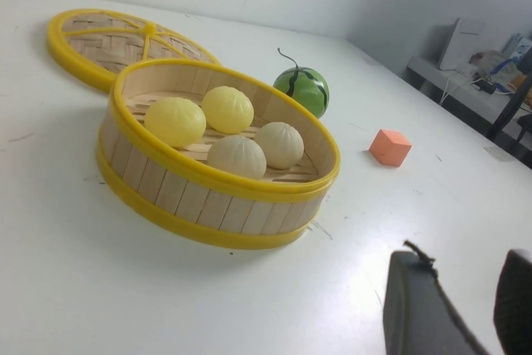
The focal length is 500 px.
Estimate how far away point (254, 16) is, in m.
0.99
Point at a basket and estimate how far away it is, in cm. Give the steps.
Location: (233, 212)
Endpoints: (106, 112), (322, 199)
Apparent size = sqrt((322 - 106)^2 + (199 - 112)^2) = 233 px
Real size ≈ 19.9 cm
Depth = focal length * real size / apparent size = 500 * 19.9 / 233 = 42.7 cm
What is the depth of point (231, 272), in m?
0.40
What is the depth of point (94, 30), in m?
0.59
